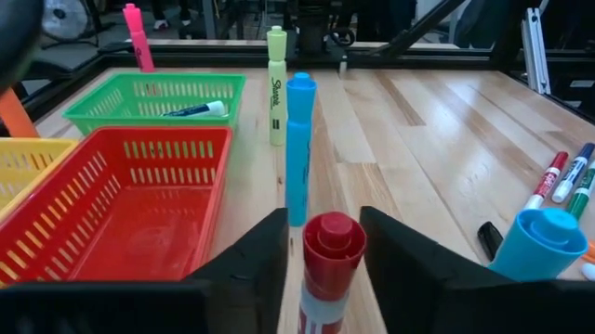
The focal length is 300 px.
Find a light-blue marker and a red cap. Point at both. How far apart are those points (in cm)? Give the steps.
Light-blue marker: pixel (300, 84), depth ≈ 17.9 cm
Red cap: pixel (561, 158), depth ≈ 31.4 cm
Gap in the image plane ≈ 27.8 cm
Depth gap = 31.4 - 17.9 = 13.5 cm
Straight-line distance = √(gap in the image plane² + depth gap²) = √(27.8² + 13.5²) = 30.9 cm
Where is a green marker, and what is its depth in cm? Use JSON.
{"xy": [577, 204], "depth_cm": 25.9}
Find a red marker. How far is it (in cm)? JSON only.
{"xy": [333, 232], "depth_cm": 8.2}
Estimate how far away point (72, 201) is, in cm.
20.8
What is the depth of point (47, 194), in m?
0.189
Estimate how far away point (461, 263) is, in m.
0.065
